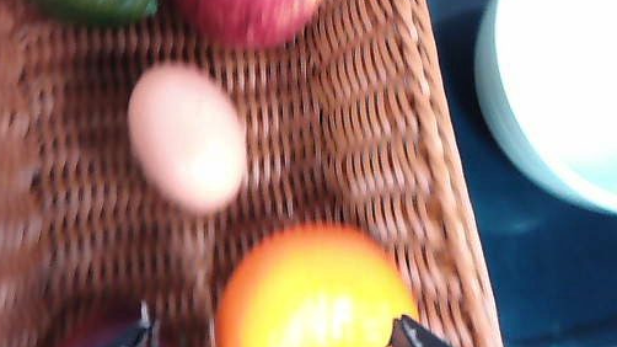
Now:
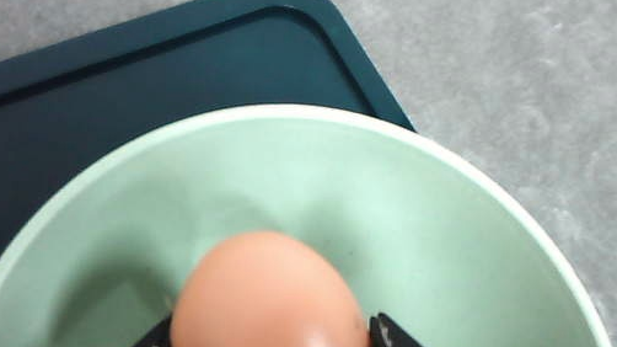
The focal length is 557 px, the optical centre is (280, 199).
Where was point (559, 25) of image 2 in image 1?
out of view
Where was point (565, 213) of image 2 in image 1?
out of view
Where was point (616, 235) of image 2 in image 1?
out of view
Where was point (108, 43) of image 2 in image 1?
out of view
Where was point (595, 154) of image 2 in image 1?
out of view
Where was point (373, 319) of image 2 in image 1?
on the gripper
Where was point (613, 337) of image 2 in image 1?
out of view
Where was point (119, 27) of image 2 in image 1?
out of view
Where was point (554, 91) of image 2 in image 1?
out of view
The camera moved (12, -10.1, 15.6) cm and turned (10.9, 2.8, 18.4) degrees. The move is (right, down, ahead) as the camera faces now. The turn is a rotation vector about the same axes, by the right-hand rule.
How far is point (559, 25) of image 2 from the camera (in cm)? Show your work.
Match in image 1: out of view, so can't triangulate
Estimated depth ≈ 24.6 cm
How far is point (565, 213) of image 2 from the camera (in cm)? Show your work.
Match in image 1: out of view, so can't triangulate
Estimated depth ≈ 21.2 cm
